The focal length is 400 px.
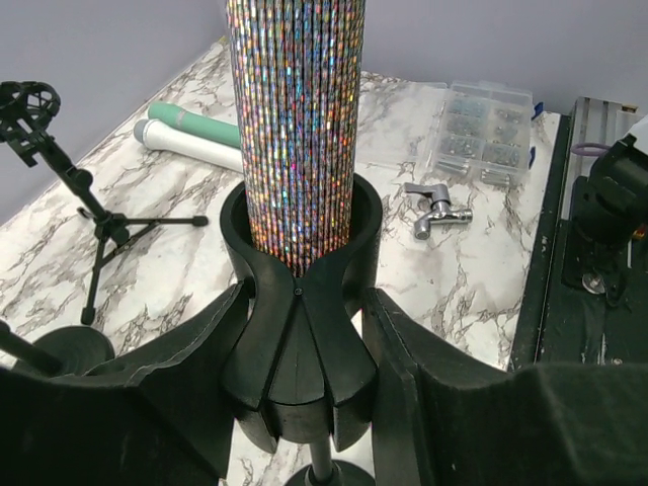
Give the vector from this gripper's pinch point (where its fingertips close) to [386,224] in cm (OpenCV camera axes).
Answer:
(8.9, -5.2, 40.4)

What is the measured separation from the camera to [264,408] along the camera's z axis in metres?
0.099

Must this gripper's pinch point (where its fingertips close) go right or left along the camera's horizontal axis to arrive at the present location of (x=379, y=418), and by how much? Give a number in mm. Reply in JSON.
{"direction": "right", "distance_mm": 21}

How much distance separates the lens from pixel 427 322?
0.465 meters

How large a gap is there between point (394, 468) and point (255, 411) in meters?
0.035

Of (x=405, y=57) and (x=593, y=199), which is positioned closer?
(x=593, y=199)

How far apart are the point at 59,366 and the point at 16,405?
483 mm

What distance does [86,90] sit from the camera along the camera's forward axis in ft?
2.109

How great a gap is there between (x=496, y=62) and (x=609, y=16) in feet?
0.543

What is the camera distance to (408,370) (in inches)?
2.99

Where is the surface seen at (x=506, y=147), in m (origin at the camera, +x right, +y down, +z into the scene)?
(0.272, -0.152, 0.597)

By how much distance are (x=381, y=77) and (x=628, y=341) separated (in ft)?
1.944

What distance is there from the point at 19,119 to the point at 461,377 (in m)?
0.527

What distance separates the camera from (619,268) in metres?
0.489

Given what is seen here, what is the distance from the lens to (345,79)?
0.357 ft

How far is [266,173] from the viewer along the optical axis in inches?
4.81

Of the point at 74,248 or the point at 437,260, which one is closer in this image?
the point at 437,260

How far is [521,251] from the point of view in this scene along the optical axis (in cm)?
51.8

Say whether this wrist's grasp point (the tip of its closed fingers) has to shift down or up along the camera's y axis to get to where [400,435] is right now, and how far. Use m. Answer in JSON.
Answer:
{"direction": "down", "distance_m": 0.020}

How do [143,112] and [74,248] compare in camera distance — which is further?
[143,112]

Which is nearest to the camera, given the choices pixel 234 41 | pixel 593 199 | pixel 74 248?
pixel 234 41

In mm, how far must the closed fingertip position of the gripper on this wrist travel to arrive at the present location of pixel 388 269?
371

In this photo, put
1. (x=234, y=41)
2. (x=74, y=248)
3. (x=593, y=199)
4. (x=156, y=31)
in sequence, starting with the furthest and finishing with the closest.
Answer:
(x=156, y=31), (x=74, y=248), (x=593, y=199), (x=234, y=41)

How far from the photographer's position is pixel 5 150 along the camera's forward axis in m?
0.563

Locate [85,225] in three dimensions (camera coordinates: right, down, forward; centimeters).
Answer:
(-35.3, -3.3, 57.5)

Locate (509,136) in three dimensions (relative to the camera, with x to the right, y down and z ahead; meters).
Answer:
(0.283, -0.173, 0.609)

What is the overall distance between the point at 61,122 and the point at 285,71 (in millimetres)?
680
